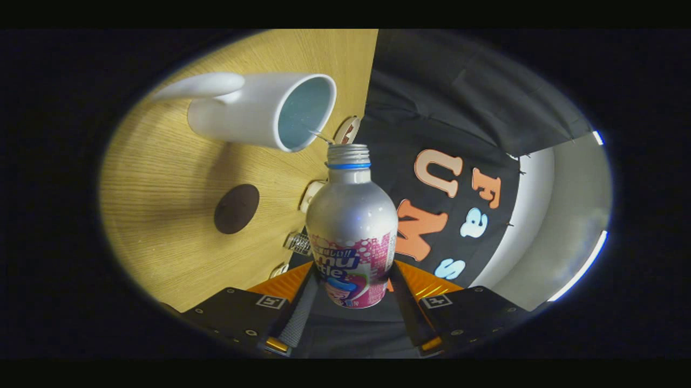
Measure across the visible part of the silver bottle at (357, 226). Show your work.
Actual size ≈ 6.3 cm
Edges: (306, 223), (397, 229)
Size in pixels = √((397 − 306)² + (229 − 223)²) = 91 px
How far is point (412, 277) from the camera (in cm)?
11.1
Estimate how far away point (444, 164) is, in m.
0.780
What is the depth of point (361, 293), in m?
0.125
